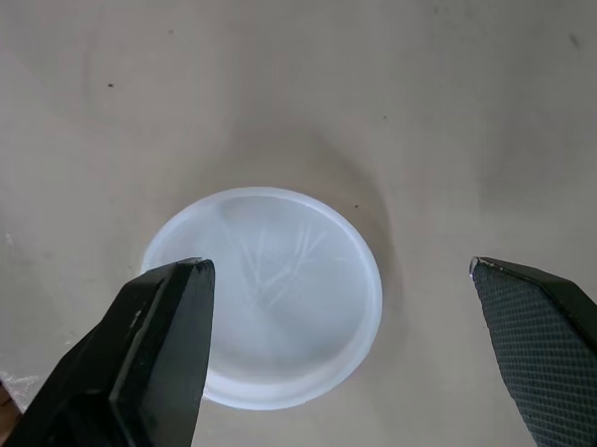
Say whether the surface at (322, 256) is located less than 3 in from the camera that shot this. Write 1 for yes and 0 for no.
0
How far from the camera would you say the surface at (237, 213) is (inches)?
4.5 in.
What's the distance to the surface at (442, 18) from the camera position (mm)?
100 mm.
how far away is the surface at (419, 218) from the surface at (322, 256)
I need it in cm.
3.0 cm.
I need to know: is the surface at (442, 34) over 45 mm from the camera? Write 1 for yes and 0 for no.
1
